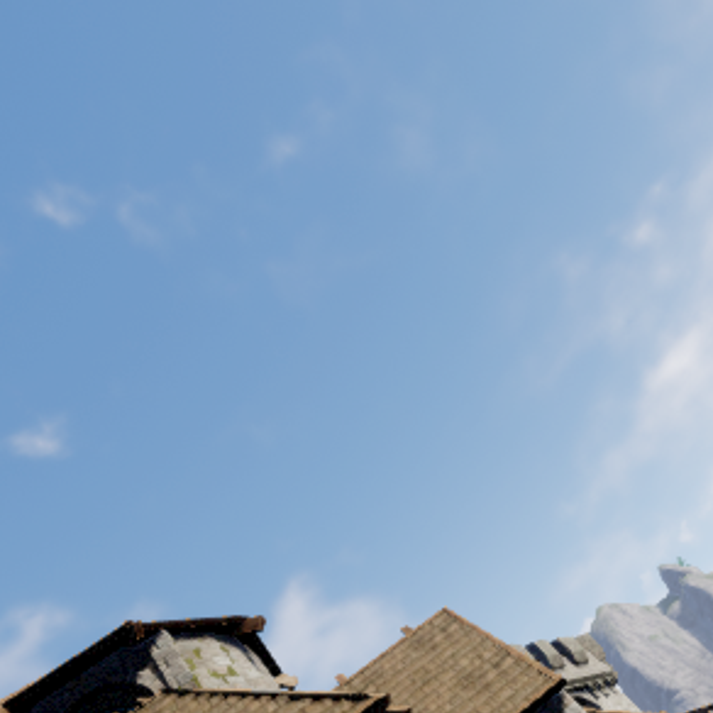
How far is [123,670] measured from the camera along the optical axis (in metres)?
13.4

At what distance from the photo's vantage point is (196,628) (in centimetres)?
1429

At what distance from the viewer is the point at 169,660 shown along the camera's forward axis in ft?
43.5

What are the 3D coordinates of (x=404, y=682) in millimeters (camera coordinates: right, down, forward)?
(778, 5541, 12077)

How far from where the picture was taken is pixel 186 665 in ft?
43.1

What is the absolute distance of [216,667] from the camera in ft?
44.6

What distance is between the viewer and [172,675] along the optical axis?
1303cm

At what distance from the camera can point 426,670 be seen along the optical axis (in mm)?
12107

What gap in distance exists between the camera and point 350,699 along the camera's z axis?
7816 mm

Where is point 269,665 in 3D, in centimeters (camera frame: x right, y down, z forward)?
(-188, 687, 1605)

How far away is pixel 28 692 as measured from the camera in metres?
12.8
